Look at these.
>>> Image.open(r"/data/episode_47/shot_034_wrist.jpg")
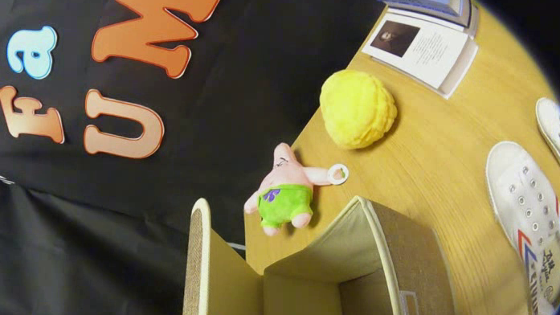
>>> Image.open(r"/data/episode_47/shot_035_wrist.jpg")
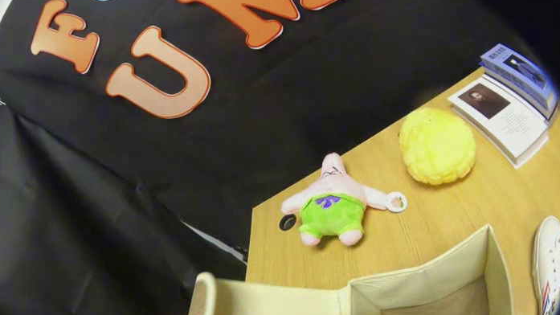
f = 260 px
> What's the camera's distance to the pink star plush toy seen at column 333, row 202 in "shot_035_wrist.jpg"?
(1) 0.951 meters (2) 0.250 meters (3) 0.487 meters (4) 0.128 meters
3
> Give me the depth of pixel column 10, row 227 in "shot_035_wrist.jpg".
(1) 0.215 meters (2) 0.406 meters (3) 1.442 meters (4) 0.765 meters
2
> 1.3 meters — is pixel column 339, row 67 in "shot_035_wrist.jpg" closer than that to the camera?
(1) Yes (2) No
1
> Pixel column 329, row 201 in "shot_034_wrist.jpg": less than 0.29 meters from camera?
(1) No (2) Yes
1
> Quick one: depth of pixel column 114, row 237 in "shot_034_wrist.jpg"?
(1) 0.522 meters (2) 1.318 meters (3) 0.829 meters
3
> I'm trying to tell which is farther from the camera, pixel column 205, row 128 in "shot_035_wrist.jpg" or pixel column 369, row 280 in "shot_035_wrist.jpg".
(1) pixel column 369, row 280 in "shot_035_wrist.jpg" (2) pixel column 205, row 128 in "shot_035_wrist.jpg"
2
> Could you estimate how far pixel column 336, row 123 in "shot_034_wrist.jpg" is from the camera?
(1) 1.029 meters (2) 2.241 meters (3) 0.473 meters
3
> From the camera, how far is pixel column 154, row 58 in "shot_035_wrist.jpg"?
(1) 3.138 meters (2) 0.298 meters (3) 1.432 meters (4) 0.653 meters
4
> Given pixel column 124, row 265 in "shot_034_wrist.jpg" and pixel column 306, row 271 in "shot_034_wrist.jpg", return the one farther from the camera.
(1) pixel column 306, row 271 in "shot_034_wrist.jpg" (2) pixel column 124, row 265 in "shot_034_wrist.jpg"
2
